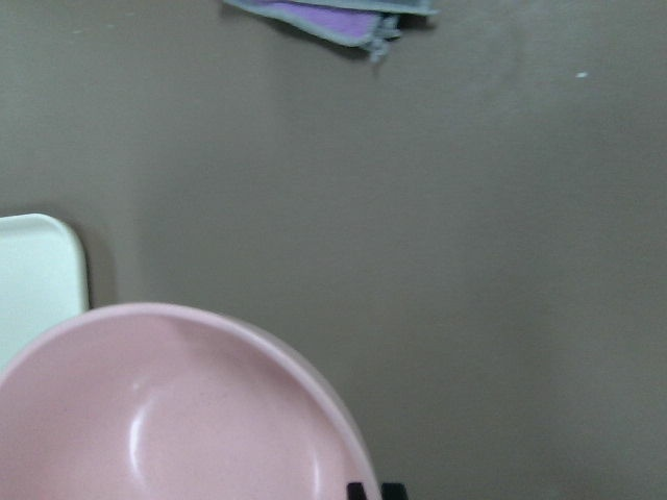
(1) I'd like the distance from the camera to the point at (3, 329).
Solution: 34.8 centimetres.
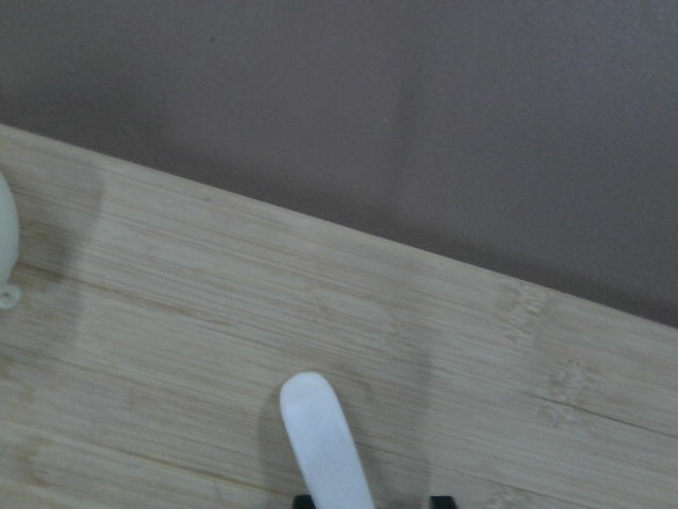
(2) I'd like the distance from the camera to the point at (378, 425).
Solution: 15.4 centimetres.
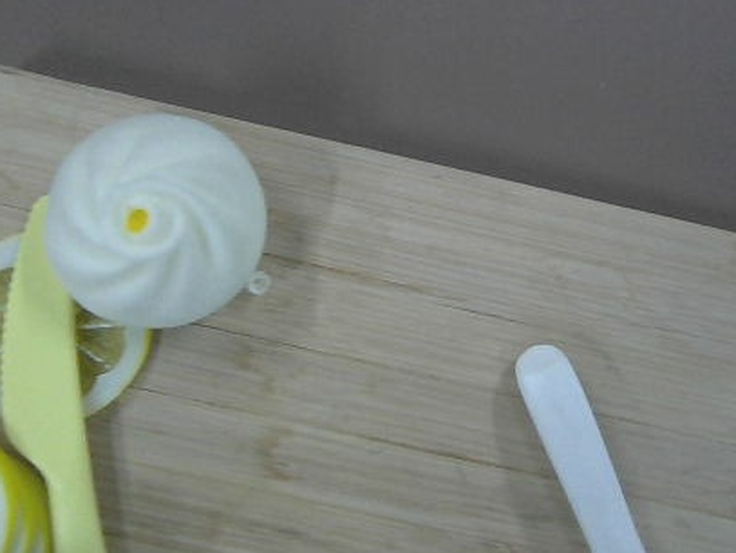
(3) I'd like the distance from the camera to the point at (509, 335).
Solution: 25.4 centimetres.
